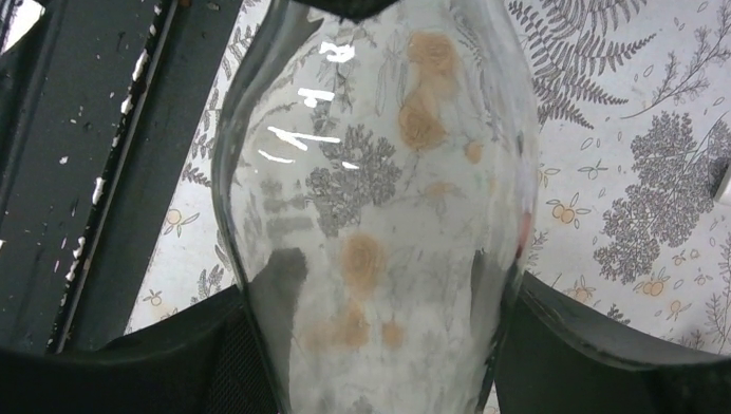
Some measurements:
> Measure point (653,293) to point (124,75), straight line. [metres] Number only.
0.366
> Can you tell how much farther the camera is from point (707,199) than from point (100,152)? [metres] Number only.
0.055
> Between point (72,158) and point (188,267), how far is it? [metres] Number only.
0.083
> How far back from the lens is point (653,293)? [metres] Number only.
0.318
